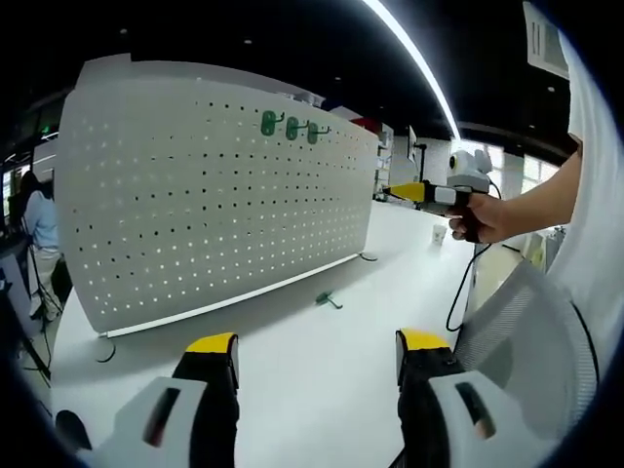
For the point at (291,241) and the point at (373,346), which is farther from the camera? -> The point at (291,241)
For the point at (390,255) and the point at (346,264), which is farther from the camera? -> The point at (390,255)
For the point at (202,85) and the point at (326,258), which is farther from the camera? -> The point at (326,258)
